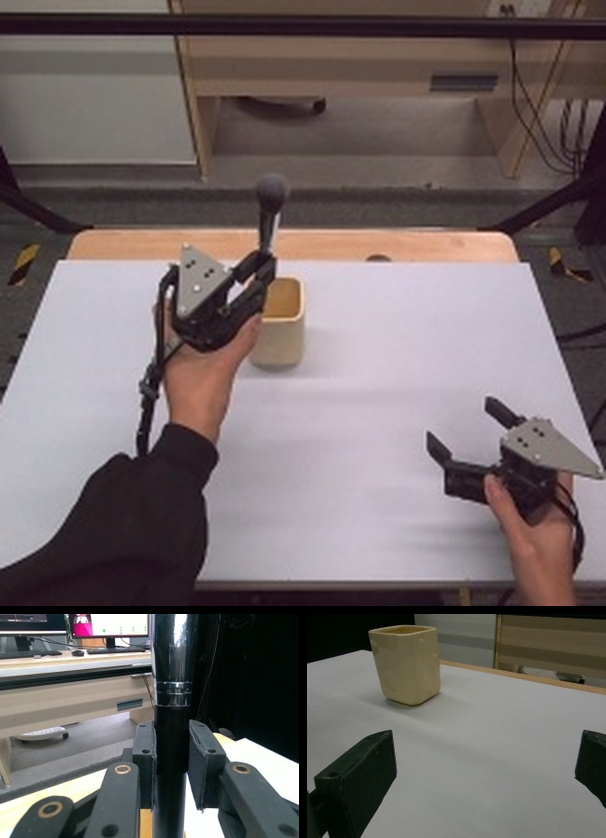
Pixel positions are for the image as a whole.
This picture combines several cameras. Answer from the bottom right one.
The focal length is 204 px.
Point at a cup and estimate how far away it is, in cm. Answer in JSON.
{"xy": [404, 664], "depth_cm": 28.5}
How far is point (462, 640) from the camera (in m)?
1.563
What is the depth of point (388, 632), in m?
0.323
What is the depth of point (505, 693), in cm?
36.8
